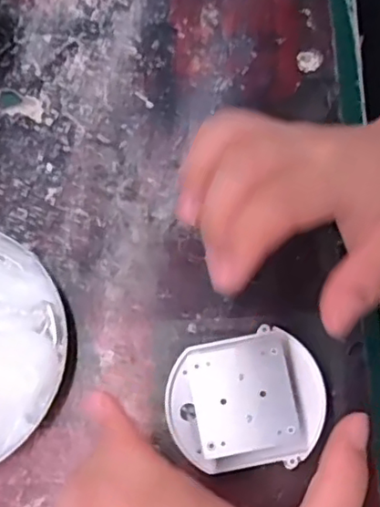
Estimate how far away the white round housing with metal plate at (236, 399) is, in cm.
27.8
